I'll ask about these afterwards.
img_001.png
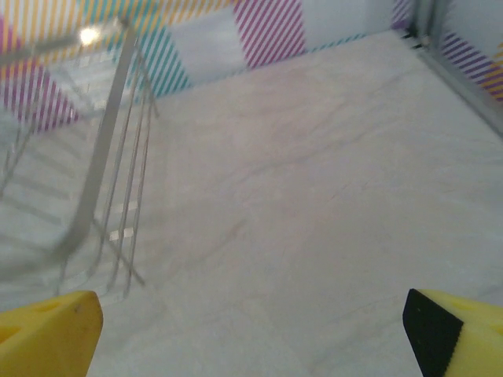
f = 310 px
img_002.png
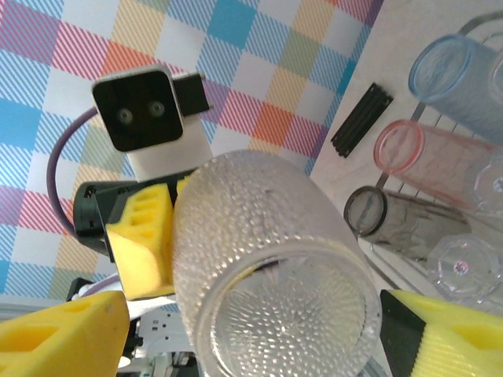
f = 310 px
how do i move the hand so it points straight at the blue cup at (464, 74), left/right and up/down 196 millimeters right and 43 millimeters up
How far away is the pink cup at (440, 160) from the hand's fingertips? 300 millimeters
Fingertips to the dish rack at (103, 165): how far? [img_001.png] 161 millimeters
